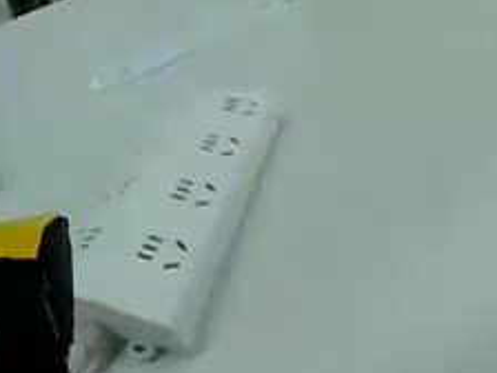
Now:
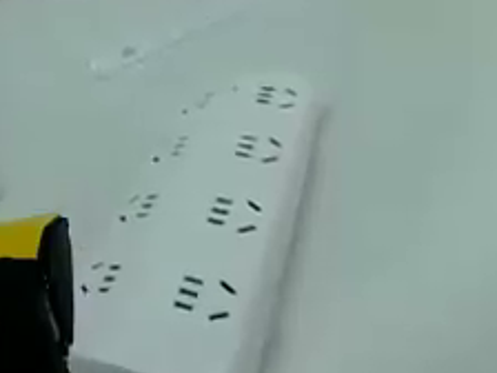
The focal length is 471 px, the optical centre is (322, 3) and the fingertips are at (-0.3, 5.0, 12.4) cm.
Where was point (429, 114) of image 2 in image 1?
[374, 124]
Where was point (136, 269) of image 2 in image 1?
[111, 231]
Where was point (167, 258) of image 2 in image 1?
[136, 223]
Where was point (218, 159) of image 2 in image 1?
[186, 151]
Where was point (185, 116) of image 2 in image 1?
[164, 122]
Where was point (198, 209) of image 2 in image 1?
[165, 188]
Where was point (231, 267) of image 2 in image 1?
[187, 230]
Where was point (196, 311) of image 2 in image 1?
[154, 261]
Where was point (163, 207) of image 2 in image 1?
[137, 186]
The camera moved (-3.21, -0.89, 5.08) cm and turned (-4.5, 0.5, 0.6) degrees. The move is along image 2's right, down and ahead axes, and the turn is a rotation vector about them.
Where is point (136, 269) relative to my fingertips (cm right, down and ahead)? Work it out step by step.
Same point in image 1: (111, 231)
Lens distortion: noticeable, but triangulation still works here
With the camera's turn undone = (111, 231) rotated by (4.5, -0.5, -0.6) degrees = (115, 190)
Parallax in y = 190 - 269 = -79 px
Pixels from centre = 190 - 3 = 187 px
Depth = (focal length × move down - pixels from centre × move ahead) / parallax = (471 × (-0.89) - 187 × 5.08) / (-79) = (-419.19 - 949.96) / (-79) = -1369.15 / (-79) = 17.3 cm
Right of the camera ≈ -8.3 cm
Down from the camera ≈ 11.8 cm
Offset = (right, down, depth) - fingertips = (-8.3, 11.8, 17.3) - (-0.3, 5.0, 12.4) = (-8.0, 6.8, 4.9) cm
If I closed now, would that point be between the fingertips? no
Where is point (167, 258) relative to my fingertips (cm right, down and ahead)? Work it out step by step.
Same point in image 1: (136, 223)
Lens distortion: noticeable, but triangulation still works here
With the camera's turn undone = (136, 223) rotated by (4.5, -0.5, -0.6) degrees = (139, 182)
Parallax in y = 182 - 258 = -76 px
Pixels from centre = 182 - 3 = 179 px
Depth = (focal length × move down - pixels from centre × move ahead) / parallax = (471 × (-0.89) - 179 × 5.08) / (-76) = (-419.19 - 909.32) / (-76) = -1328.51 / (-76) = 17.5 cm
Right of the camera ≈ -6.7 cm
Down from the camera ≈ 11.0 cm
Offset = (right, down, depth) - fingertips = (-6.7, 11.0, 17.5) - (-0.3, 5.0, 12.4) = (-6.4, 6.0, 5.1) cm
If I closed now, would that point be between the fingertips? no
